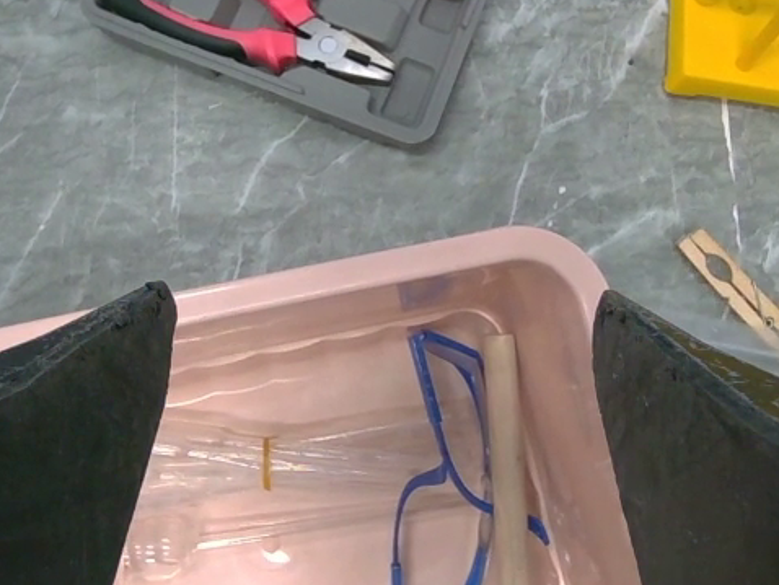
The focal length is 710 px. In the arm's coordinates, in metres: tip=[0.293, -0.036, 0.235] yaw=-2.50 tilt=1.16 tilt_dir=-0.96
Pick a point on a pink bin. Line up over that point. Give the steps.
Pink bin: pixel (375, 266)
Spot straight below the gripper: (362, 365)
Gap right in the picture ≈ 0.001 m
Gap up in the picture ≈ 0.023 m
Picture right, in the arm's axes = (cos(yaw), sin(yaw)) = (cos(-2.50), sin(-2.50)) = (-0.801, -0.598)
Picture up, in the arm's axes = (-sin(yaw), cos(yaw)) = (0.598, -0.801)
Move = gap right × picture right + gap up × picture up = 0.001 × (-0.801, -0.598) + 0.023 × (0.598, -0.801) = (0.013, -0.019) m
New position = tip + move = (0.293, -0.036) + (0.013, -0.019) = (0.306, -0.055) m
Length of the move = √(0.013² + (-0.019)²) = 0.023 m
Lined up before the move (within 0.02 m)? 0.023 ≥ 0.02, so no
